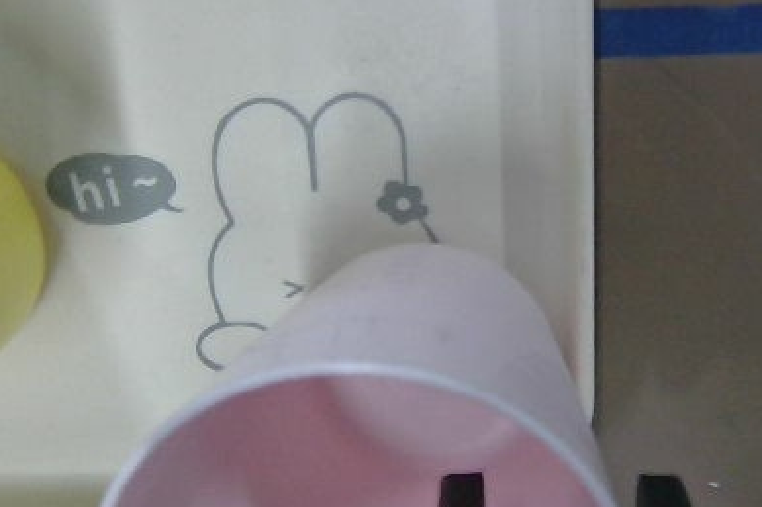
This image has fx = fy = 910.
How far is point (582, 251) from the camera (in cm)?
19.1
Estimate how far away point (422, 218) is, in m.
0.20
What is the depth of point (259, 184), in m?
0.20
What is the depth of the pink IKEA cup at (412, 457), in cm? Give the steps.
True span: about 6.3 cm
Edge pixels: (136, 457), (598, 457)
Apparent span = 598 - 136 = 462 px
Distance = focal length * true span / apparent span = 910 * 6.3 / 462 = 12.4 cm
